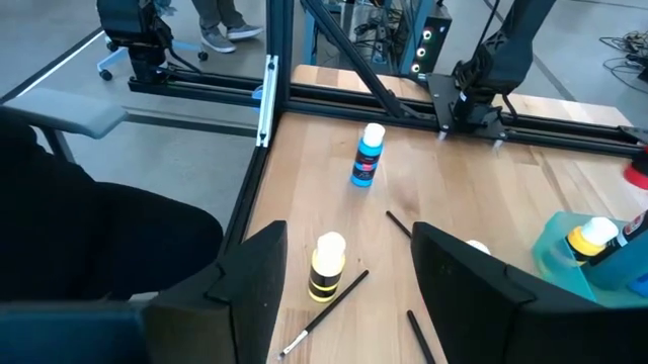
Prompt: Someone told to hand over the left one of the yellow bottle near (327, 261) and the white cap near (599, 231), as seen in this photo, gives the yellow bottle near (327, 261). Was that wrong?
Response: no

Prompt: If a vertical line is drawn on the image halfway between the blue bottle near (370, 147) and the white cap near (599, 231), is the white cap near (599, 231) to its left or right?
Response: right

